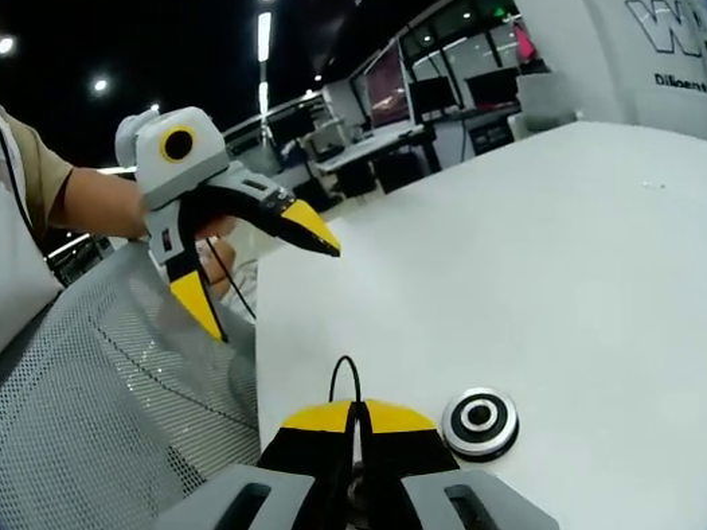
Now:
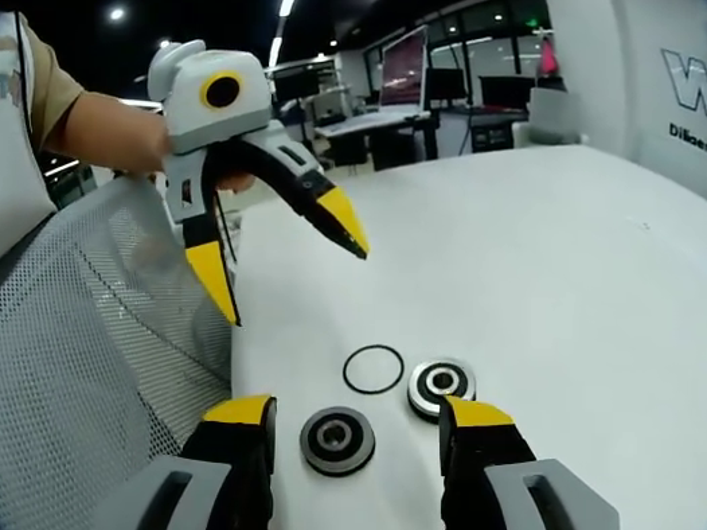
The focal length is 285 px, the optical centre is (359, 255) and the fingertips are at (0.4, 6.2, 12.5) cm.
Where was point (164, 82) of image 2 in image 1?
[130, 149]
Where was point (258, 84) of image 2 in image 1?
[209, 131]
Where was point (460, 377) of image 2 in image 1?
[498, 408]
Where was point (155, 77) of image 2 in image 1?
[121, 146]
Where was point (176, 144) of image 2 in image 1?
[151, 201]
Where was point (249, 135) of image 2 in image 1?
[213, 178]
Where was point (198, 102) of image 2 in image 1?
[160, 159]
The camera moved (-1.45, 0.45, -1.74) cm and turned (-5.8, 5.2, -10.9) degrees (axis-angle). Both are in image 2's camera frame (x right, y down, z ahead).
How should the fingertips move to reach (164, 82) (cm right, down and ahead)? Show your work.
Same point in image 1: (130, 149)
Lens distortion: large, but it mostly cancels out here
With the camera's turn undone = (130, 149) rotated by (5.8, -5.2, 10.9) degrees = (101, 53)
Shift in x = 101 - 164 = -63 px
Pixels from centre = 101 - 359 = -258 px
Depth = (focal length * move right - pixels from centre * move ahead) / shift = (285 * (-1.45) - (-258) * (-1.74)) / (-63) = (-413.25 - 448.92) / (-63) = -862.17 / (-63) = 13.7 cm
Right of the camera ≈ -13.7 cm
Down from the camera ≈ -12.2 cm
Offset = (right, down, depth) - fingertips = (-13.7, -12.2, 13.7) - (0.4, 6.2, 12.5) = (-14.1, -18.4, 1.2) cm
If I closed now, would that point be between the fingertips? no
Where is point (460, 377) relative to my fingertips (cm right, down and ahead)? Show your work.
Same point in image 1: (498, 408)
Lens distortion: too large to triangulate
Estimated depth ≈ 15.3 cm
Right of the camera ≈ 6.1 cm
Down from the camera ≈ 7.3 cm
Offset = (right, down, depth) - fingertips = (6.1, 7.3, 15.3) - (0.4, 6.2, 12.5) = (5.7, 1.1, 2.8) cm
If I closed now, would that point be between the fingertips? no
